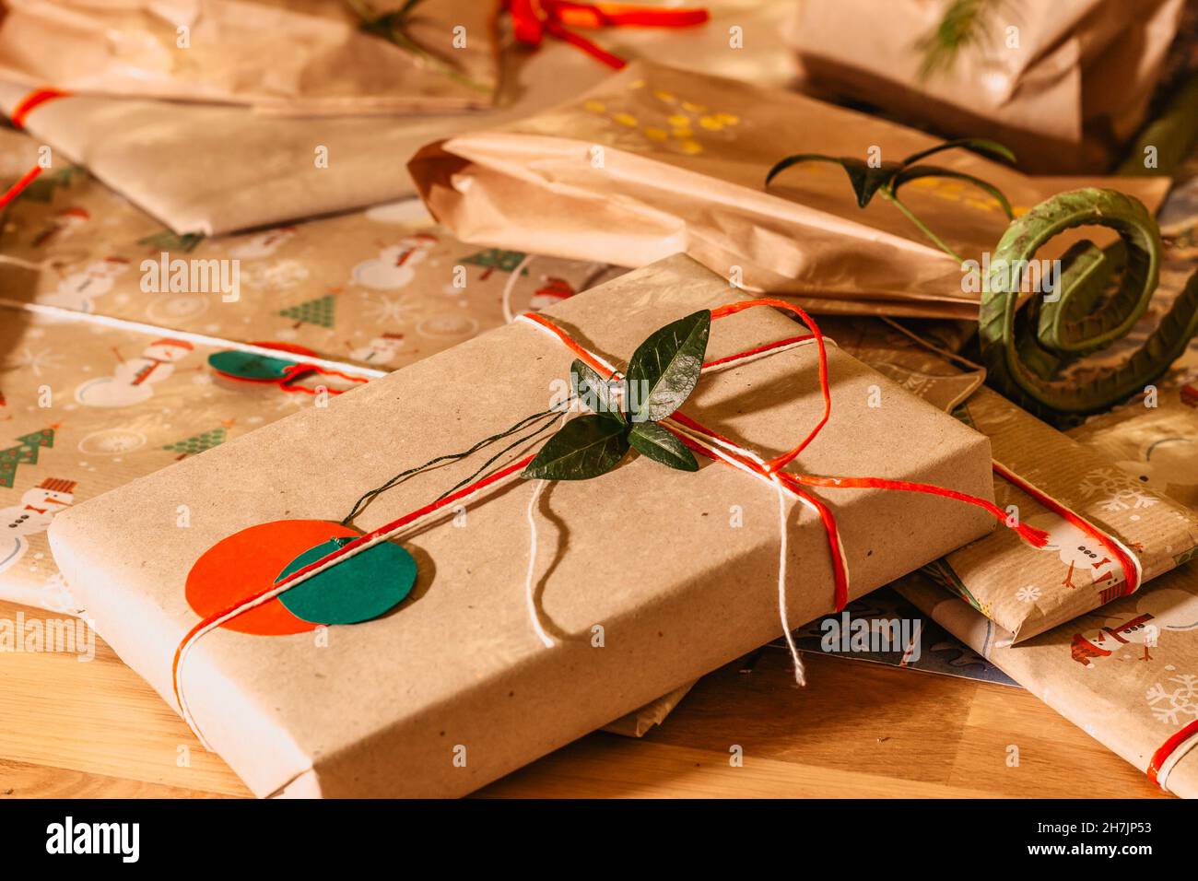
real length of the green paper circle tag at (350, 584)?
Approximately 3.5 cm
